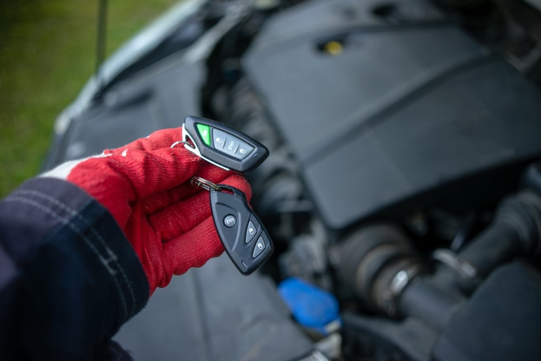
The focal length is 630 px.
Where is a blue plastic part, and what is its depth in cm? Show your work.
Location: (309, 304)
Edge pixels: (281, 282), (339, 321)
Apparent span = √((339 − 281)² + (321 − 282)²) = 70 px
Actual span ≈ 8.3 cm
Depth = focal length × actual span ÷ apparent span = 630 × 8.3 ÷ 70 = 74.7 cm
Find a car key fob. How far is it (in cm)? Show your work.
Location: (239, 229)
Edge pixels: (218, 185), (258, 267)
Apparent span = √((258 − 218)² + (267 − 185)²) = 91 px
Actual span ≈ 7.1 cm
Depth = focal length × actual span ÷ apparent span = 630 × 7.1 ÷ 91 = 49.2 cm
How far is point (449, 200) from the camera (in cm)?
79.2
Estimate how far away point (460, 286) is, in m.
0.715
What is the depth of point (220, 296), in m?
0.713
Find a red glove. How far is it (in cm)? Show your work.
Location: (156, 201)
Edge pixels: (104, 152), (216, 256)
Apparent span = √((216 − 104)² + (256 − 152)²) = 153 px
Actual span ≈ 12.0 cm
Depth = focal length × actual span ÷ apparent span = 630 × 12.0 ÷ 153 = 49.4 cm
